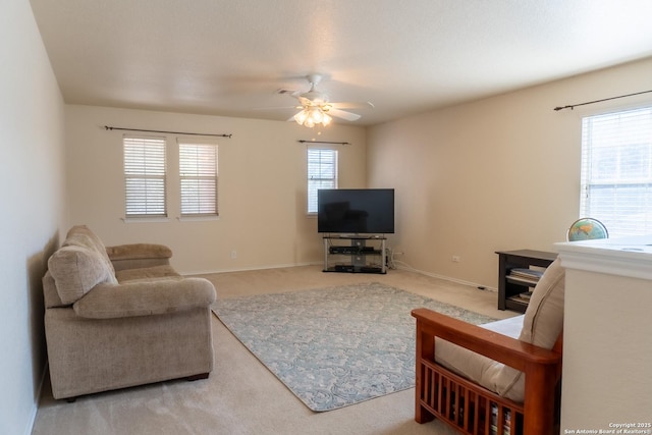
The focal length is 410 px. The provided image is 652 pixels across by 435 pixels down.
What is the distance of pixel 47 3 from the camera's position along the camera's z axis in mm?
2617

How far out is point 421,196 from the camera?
6258mm

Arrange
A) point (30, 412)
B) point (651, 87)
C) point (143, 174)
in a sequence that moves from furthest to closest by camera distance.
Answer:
1. point (143, 174)
2. point (651, 87)
3. point (30, 412)

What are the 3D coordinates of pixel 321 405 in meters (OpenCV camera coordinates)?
(-0.03, 1.08, 2.33)

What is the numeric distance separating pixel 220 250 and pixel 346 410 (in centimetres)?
453

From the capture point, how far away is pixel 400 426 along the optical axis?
6.97 ft

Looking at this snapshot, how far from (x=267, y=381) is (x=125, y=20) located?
268cm

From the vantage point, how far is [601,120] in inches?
157

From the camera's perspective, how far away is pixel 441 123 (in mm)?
5848

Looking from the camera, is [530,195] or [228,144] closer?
[530,195]

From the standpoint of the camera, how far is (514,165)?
484 centimetres

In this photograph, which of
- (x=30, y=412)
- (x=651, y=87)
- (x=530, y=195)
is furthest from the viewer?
(x=530, y=195)

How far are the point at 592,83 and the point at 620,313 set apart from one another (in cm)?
373

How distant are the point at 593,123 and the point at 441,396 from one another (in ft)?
11.4

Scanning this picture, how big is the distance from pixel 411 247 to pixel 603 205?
9.59ft

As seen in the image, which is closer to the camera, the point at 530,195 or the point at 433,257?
the point at 530,195

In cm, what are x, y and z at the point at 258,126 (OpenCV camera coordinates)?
(-110, -147, 659)

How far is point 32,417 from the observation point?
2.12 meters

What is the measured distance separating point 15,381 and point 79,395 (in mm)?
631

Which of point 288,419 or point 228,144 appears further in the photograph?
point 228,144

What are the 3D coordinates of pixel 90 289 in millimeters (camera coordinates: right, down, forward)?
(-1335, 409, 2303)

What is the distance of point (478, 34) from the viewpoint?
3.12 meters

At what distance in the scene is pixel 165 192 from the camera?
6.05 meters
